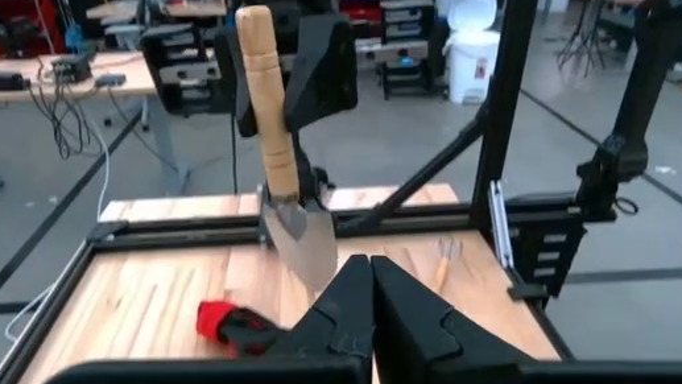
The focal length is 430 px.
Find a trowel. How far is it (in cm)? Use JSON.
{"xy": [297, 221], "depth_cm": 24.2}
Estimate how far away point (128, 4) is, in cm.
424.3
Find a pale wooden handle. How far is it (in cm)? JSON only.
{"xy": [253, 17], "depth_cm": 18.6}
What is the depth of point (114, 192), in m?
2.642
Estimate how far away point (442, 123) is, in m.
3.646
